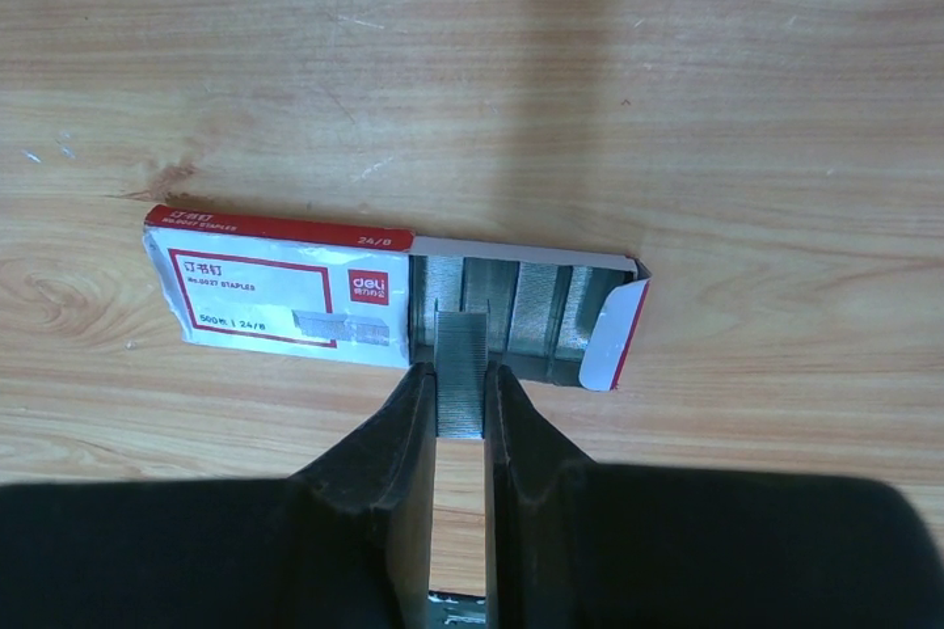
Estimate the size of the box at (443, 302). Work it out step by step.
Physical size ≈ 12.4 cm
Opposite edges: (157, 270), (635, 325)
Apparent size = √((635 - 157)² + (325 - 270)²) = 481 px
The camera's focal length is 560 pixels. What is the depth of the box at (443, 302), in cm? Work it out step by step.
Depth = focal length · physical size / apparent size = 560 · 12.4 / 481 = 14.4 cm
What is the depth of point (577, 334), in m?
0.147
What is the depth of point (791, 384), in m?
0.157
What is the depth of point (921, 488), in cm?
17.6
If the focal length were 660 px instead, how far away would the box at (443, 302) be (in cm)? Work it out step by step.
Depth = focal length · physical size / apparent size = 660 · 12.4 / 481 = 17.0 cm
